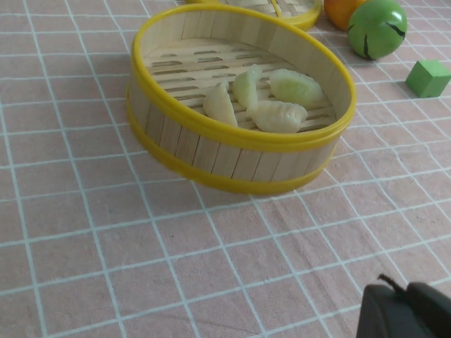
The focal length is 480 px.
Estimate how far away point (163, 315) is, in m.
0.343
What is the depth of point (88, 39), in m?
0.556
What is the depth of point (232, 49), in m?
0.548
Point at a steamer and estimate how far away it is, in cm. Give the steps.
Position in the image: (240, 140)
Endpoints: (132, 66), (341, 134)
Size in pixels = √((341 - 132)² + (134 - 66)²) = 220 px
Physical size ≈ 19.3 cm
Distance = focal length · physical size / size in pixels = 480 · 19.3 / 220 = 42.1 cm
